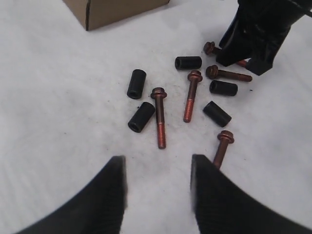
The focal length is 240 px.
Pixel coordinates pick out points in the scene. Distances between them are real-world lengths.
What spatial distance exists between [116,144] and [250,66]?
0.188 m

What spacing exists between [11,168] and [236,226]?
217 millimetres

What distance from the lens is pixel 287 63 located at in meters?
0.398

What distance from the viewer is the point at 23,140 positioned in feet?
0.755

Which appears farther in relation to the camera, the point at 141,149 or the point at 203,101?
the point at 203,101

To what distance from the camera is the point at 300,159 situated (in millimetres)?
317

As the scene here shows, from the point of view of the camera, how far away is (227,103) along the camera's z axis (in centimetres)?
32.4

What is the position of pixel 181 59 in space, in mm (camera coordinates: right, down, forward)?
(33, -63, 317)

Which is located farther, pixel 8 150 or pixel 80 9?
pixel 80 9

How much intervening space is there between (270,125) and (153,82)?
170mm

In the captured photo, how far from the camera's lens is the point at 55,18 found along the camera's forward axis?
0.305 meters

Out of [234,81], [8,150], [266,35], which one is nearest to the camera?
[8,150]

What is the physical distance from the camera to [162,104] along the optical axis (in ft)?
0.936

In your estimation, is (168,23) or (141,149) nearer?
(141,149)

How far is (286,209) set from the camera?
0.916 feet

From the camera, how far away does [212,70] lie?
326 mm

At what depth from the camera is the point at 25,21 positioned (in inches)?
11.45

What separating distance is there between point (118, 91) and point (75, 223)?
0.738ft

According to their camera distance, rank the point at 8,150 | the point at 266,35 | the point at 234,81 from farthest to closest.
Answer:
the point at 234,81 > the point at 266,35 > the point at 8,150

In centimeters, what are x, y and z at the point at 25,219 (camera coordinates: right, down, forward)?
(-11.0, 9.5, 20.3)

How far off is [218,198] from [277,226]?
2.0 centimetres

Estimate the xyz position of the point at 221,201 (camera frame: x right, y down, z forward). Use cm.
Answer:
(2.0, 3.0, 7.7)

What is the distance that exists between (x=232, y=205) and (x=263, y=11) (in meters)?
0.237
